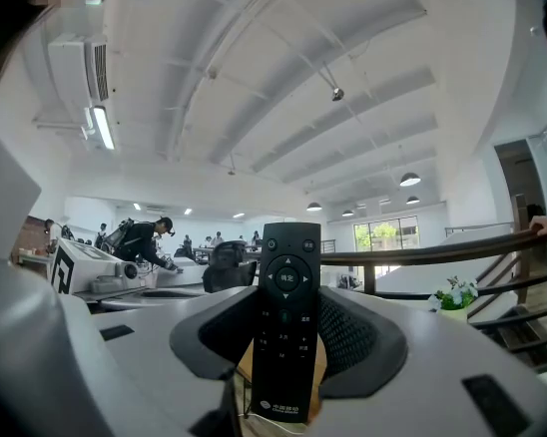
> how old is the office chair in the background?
i can't tell the chair's age from a photo.
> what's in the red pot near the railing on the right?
the pot is green, and it holds a plant with flowers
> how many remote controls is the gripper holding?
just one
> Am I right that the black remote control at (286, 329) is closer to the camera than the point at (361, 228), or not? Reply YES or NO.
YES
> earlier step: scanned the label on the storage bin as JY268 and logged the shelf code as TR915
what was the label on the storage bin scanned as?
the storage bin's label was scanned as JY268.
> What's the depth to the point at (282, 92)? Measure in centimeters. Round it. Say it as you would aloud.
two hundred twenty centimetres
